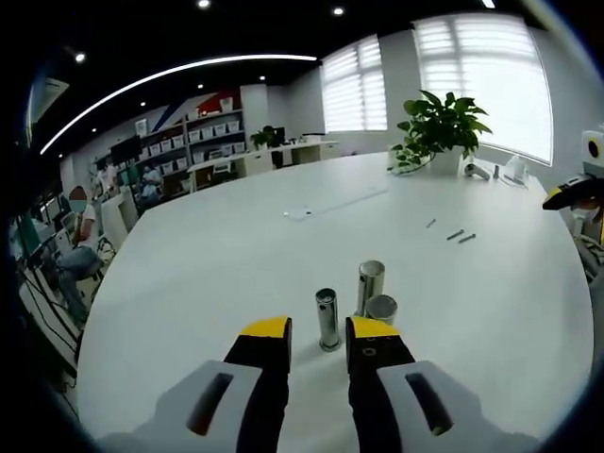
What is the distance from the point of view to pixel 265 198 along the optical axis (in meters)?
0.531

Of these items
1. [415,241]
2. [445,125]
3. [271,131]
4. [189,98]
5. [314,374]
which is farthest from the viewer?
[189,98]

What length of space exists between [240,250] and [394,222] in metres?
0.266

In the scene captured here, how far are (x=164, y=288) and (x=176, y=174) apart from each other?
497.6 centimetres

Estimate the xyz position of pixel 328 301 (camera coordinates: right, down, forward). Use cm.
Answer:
(0.8, 4.4, 11.9)

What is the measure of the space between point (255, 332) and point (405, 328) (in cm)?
13.5

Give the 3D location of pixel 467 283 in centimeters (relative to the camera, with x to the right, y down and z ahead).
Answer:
(18.1, 6.4, 18.2)

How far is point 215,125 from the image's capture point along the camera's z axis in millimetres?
3936

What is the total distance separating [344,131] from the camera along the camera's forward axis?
3.378 m

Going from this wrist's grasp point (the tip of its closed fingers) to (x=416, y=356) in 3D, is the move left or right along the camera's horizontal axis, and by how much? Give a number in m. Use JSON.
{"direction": "right", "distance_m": 0.079}

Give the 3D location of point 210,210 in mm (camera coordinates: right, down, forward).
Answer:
(-290, -53, 496)

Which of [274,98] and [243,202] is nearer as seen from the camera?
[243,202]

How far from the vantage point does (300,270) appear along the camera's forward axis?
245 mm

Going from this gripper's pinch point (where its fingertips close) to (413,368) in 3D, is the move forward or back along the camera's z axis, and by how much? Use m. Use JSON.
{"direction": "back", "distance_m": 0.059}

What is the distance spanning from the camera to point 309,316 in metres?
0.180

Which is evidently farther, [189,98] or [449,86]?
[189,98]

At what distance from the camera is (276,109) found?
15.123 ft

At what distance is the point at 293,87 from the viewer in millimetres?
4269

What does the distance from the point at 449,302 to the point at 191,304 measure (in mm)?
294

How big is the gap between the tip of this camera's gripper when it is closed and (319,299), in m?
0.016

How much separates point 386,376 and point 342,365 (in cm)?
9.2

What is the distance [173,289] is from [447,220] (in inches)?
18.79

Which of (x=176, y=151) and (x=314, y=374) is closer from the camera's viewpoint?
(x=314, y=374)

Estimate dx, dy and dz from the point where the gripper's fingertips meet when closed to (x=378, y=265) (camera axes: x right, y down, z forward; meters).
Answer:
(0.043, -0.032, 0.027)

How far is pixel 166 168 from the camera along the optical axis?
11.922 feet

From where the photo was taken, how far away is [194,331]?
0.525ft

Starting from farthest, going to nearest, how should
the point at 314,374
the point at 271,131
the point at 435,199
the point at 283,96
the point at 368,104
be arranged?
the point at 283,96
the point at 271,131
the point at 368,104
the point at 435,199
the point at 314,374
